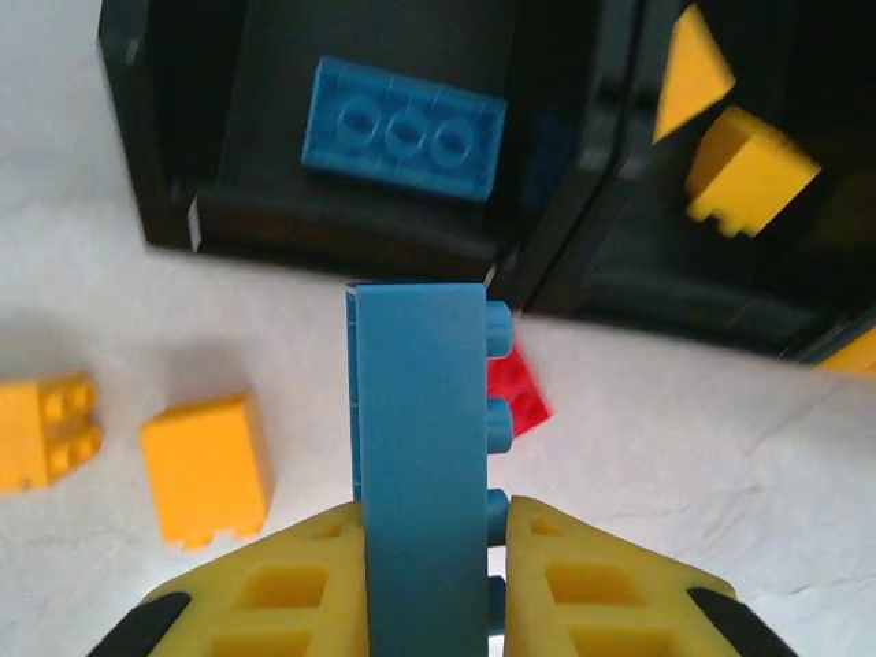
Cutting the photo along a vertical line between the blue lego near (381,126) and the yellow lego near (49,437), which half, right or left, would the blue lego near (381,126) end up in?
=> right
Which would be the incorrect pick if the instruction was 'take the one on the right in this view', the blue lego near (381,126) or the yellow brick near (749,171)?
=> the blue lego
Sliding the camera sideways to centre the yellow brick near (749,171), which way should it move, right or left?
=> right
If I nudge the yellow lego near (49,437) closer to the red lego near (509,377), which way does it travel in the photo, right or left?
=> right
